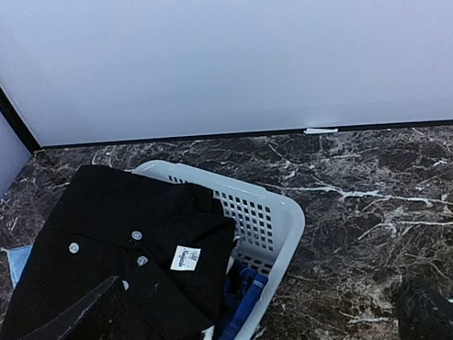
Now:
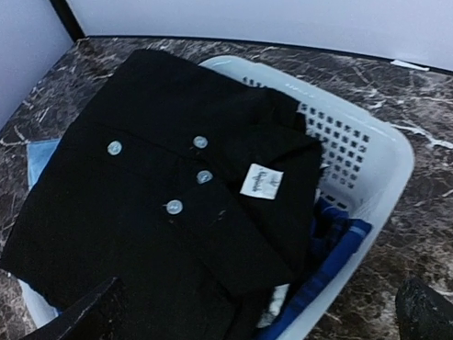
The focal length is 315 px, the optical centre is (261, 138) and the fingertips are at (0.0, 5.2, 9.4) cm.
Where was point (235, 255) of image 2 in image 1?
[168, 313]
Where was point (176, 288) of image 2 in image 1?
out of view
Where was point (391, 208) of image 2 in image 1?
[289, 261]
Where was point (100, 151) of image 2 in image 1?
[64, 251]
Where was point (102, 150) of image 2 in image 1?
[65, 250]
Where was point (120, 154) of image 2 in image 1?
[79, 252]
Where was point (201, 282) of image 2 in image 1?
[147, 336]
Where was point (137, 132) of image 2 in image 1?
[89, 234]
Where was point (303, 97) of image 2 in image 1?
[215, 186]
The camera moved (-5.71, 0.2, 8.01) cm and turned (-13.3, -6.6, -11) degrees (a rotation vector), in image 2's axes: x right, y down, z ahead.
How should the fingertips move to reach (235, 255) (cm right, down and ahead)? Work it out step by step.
Same point in image 1: (168, 313)
Lens distortion: too large to triangulate
Depth by eye: about 19.6 cm
Right of the camera: about -1.7 cm
Down from the camera: about 7.6 cm
From the fingertips = (right, down, depth) - fingertips = (-1.7, 7.6, 19.6) - (0.0, 5.2, 9.4) = (-1.7, 2.4, 10.2) cm
Between the fingers? no
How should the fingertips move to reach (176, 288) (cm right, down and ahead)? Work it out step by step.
Same point in image 1: out of view, so can't triangulate
Depth by eye: about 18.7 cm
Right of the camera: about -5.5 cm
Down from the camera: about 9.8 cm
From the fingertips = (right, down, depth) - fingertips = (-5.5, 9.8, 18.7) - (0.0, 5.2, 9.4) = (-5.5, 4.6, 9.3) cm
Between the fingers? no
